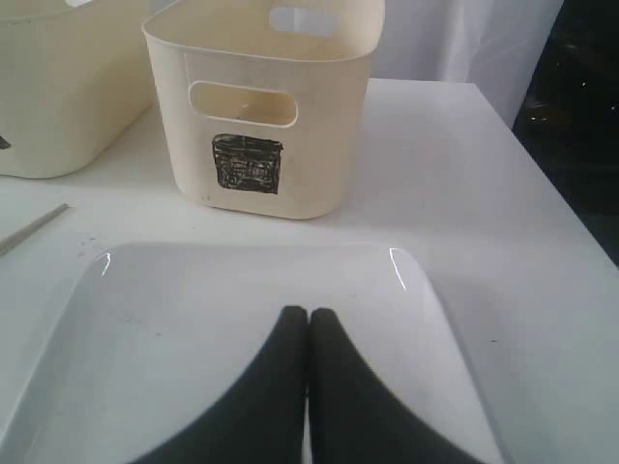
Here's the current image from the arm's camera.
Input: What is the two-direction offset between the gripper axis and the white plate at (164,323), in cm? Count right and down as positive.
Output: (-9.5, 11.3)
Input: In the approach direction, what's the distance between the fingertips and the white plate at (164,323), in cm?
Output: 18.0
